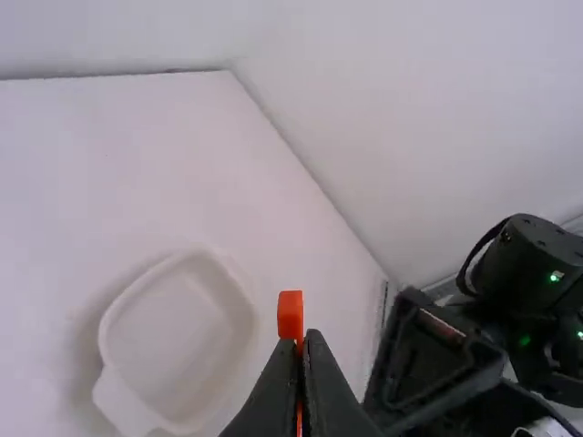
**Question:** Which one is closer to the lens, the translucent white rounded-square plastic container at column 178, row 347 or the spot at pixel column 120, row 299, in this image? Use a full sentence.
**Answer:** Of the translucent white rounded-square plastic container at column 178, row 347 and the spot at pixel column 120, row 299, the lower depth value goes to the spot at pixel column 120, row 299.

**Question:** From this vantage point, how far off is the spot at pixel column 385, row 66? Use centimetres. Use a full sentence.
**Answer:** Looking through the camera, the spot at pixel column 385, row 66 is about 79.9 centimeters away.

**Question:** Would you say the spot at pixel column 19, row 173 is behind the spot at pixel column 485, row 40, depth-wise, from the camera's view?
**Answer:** No

